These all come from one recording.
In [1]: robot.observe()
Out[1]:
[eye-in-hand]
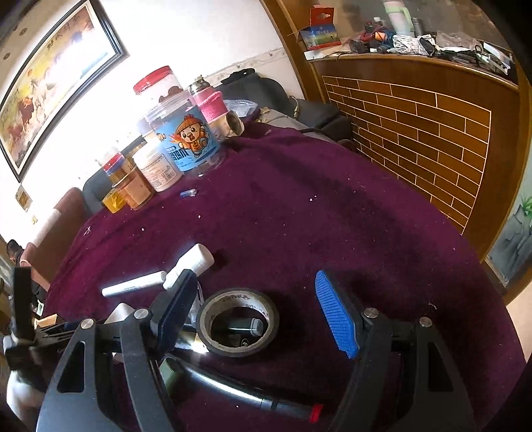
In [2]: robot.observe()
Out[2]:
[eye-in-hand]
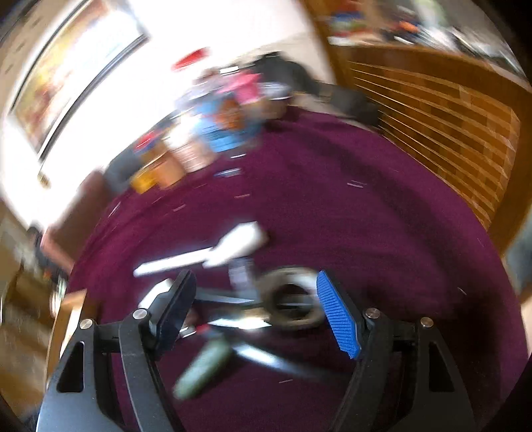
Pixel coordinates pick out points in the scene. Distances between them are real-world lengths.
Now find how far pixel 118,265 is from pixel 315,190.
38.9 centimetres
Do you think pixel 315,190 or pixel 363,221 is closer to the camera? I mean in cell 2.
Pixel 363,221
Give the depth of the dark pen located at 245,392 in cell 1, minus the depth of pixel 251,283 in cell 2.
-7.2 centimetres
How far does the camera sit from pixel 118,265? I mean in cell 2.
34.1 centimetres
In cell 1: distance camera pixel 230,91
122.0 centimetres
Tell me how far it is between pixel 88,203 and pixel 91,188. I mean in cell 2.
16.3 centimetres
